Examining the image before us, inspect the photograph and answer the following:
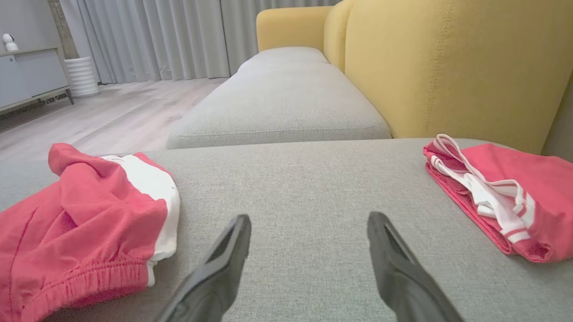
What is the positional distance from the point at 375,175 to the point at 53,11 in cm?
393.8

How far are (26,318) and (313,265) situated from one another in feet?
0.595

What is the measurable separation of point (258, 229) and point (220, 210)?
52mm

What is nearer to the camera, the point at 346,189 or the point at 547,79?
the point at 346,189

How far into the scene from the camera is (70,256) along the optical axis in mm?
183

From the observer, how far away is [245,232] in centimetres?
9.8

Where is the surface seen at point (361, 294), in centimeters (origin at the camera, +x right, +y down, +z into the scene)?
(5.5, 9.7, 19.8)

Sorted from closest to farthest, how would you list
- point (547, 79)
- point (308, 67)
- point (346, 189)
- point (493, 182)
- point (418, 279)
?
1. point (418, 279)
2. point (493, 182)
3. point (346, 189)
4. point (547, 79)
5. point (308, 67)

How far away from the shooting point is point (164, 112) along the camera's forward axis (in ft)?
7.818

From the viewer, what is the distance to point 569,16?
51.0cm

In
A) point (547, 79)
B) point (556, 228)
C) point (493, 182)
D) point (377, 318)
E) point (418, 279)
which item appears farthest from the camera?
point (547, 79)

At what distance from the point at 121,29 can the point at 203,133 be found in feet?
12.589

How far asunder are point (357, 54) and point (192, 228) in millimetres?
1194

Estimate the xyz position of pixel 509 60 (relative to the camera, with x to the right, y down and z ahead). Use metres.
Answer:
(0.423, -0.192, 0.544)

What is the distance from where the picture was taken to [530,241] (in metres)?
0.208

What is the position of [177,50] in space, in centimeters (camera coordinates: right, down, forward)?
(-134.2, -134.8, 385.5)

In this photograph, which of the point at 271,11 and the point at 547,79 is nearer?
the point at 547,79

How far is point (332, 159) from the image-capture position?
1.316ft

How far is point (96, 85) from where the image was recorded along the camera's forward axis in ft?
10.976

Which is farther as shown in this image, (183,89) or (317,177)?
(183,89)

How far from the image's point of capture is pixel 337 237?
9.82 inches

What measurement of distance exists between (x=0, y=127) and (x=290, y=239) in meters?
3.094

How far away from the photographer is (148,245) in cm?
20.4
